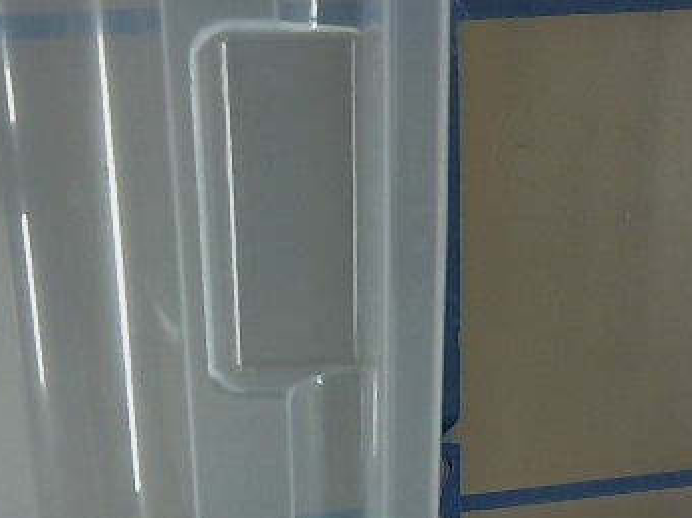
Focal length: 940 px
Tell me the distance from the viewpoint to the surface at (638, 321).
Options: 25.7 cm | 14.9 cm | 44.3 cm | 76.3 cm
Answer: 44.3 cm
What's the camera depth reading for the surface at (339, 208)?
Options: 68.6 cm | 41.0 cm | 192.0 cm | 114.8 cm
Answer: 41.0 cm
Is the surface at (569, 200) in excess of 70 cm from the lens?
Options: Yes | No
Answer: No
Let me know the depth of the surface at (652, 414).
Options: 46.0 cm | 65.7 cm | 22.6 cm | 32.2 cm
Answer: 46.0 cm
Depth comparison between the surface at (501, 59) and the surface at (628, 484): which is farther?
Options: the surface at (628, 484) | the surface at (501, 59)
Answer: the surface at (628, 484)
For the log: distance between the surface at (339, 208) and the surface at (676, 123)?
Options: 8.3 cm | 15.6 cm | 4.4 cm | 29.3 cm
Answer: 15.6 cm
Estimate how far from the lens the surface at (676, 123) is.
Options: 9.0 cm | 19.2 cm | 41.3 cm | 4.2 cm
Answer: 41.3 cm
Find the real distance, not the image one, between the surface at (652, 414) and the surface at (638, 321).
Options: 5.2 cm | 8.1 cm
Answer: 5.2 cm
